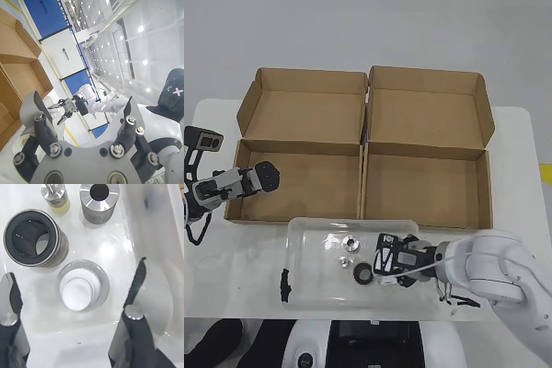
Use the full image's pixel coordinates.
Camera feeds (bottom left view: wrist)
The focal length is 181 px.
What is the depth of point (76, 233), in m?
0.225
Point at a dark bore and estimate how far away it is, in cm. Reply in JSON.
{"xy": [98, 196], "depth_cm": 17.3}
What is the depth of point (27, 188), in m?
0.230
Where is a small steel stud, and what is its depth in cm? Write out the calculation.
Location: (55, 193)
Opposite edges: (45, 199), (64, 184)
Apparent size = sqrt((64 - 45)^2 + (199 - 184)^2) = 24 px
True size ≈ 2.5 cm
Distance = focal length * true size / apparent size = 181 * 2.5 / 24 = 18.9 cm
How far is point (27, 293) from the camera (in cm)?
23.3
